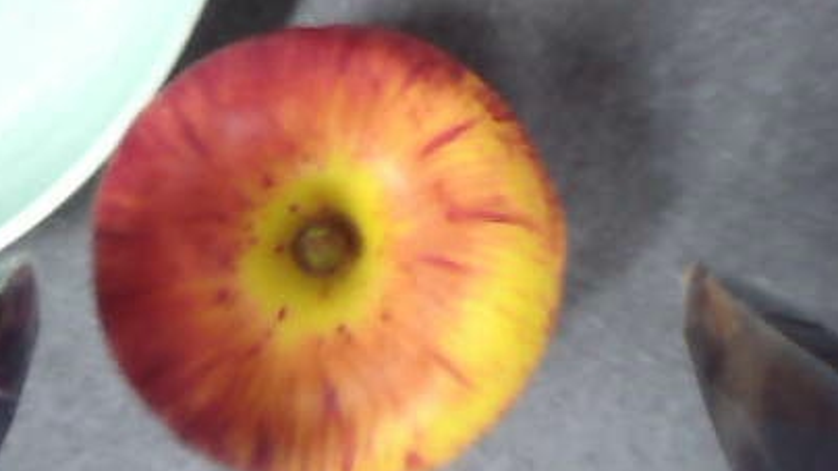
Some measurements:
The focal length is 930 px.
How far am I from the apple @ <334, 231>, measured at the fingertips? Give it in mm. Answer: 12 mm
